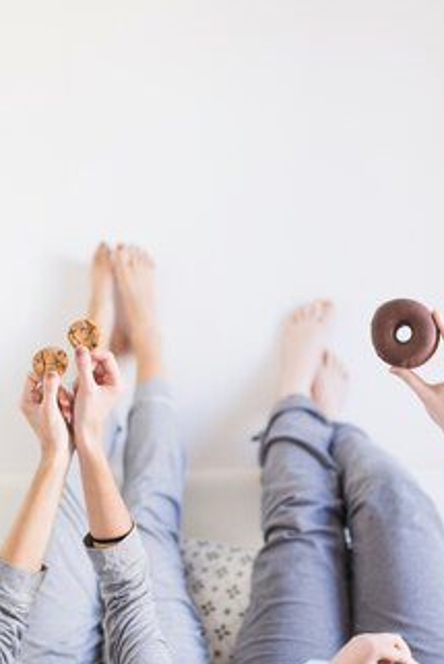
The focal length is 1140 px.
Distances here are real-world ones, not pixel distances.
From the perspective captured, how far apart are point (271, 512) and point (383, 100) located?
0.92 meters

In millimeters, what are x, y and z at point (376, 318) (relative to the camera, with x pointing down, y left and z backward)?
(-17, -204, -1510)

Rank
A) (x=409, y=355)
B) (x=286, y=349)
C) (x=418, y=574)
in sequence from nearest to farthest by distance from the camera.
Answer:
1. (x=409, y=355)
2. (x=418, y=574)
3. (x=286, y=349)

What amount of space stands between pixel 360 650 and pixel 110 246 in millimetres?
1126

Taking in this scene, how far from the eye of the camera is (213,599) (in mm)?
2092

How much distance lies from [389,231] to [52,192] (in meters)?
0.71

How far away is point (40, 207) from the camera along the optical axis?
245 centimetres

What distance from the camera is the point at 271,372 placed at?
242 cm

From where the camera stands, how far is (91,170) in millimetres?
2451

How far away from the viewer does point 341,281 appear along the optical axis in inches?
95.3

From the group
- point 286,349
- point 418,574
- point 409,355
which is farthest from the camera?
point 286,349

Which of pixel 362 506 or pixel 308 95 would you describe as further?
pixel 308 95

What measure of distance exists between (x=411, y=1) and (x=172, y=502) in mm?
1157

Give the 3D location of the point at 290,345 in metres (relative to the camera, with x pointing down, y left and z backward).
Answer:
(0.03, -0.14, -2.37)

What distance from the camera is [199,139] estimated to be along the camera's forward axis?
2452 mm

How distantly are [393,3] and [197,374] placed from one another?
2.86 feet

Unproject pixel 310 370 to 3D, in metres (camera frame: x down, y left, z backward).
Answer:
(0.08, -0.18, -2.32)

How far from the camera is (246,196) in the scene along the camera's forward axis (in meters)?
2.44

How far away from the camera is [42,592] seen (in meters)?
1.91

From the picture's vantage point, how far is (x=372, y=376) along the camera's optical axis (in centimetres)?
240

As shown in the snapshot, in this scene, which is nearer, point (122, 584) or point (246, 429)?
point (122, 584)

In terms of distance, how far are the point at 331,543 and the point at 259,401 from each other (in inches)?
19.4
